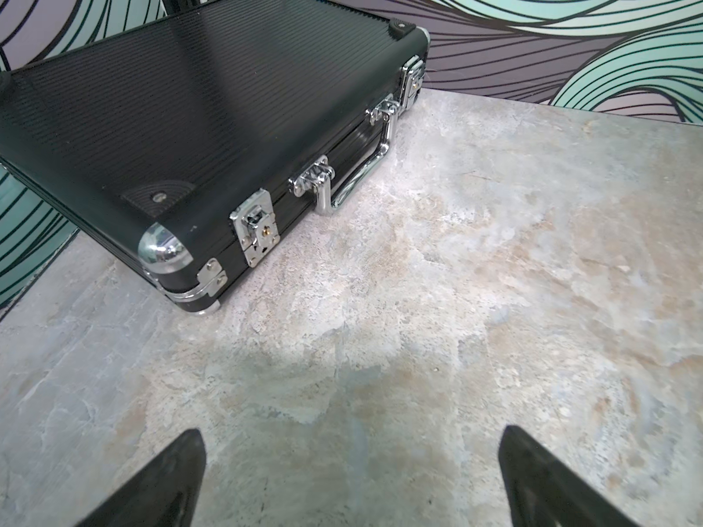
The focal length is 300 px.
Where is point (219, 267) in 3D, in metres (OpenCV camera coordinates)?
(-0.071, 0.002, 0.158)

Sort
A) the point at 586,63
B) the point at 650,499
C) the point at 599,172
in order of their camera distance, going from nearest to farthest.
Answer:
1. the point at 650,499
2. the point at 599,172
3. the point at 586,63

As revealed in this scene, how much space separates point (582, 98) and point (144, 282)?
49.2 cm

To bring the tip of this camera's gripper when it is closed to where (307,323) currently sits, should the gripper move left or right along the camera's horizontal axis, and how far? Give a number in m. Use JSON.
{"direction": "left", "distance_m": 0.027}

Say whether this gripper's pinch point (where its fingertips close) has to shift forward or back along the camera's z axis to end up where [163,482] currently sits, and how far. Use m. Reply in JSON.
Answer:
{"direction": "back", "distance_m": 0.022}

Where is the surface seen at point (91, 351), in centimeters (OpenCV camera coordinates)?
(-14.9, 4.7, 16.8)

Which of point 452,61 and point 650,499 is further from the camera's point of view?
point 452,61

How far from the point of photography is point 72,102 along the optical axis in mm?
188

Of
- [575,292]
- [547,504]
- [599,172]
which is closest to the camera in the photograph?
[547,504]

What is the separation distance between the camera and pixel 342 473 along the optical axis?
14.1 cm

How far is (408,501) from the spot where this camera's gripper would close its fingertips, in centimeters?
7.2

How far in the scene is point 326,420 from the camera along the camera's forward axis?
15.3 cm

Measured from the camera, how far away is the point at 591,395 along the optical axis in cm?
16.6

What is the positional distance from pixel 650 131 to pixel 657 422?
0.305 meters

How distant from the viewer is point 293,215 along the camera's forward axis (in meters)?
0.199

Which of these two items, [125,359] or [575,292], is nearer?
[125,359]

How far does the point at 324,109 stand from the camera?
7.84 inches

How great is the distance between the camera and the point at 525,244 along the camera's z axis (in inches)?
8.86

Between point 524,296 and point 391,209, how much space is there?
4.42 inches

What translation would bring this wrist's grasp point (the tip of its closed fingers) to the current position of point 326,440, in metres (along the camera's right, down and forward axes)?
(-0.013, 0.032, 0.054)

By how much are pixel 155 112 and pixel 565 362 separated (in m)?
0.289

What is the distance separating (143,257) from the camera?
0.132 meters

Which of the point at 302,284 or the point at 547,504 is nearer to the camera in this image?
the point at 547,504

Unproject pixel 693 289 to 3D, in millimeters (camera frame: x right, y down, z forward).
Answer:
(240, 17, 207)

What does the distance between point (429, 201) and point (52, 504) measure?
27.5cm

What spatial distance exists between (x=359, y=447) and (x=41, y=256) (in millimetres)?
288

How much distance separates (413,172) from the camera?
265 mm
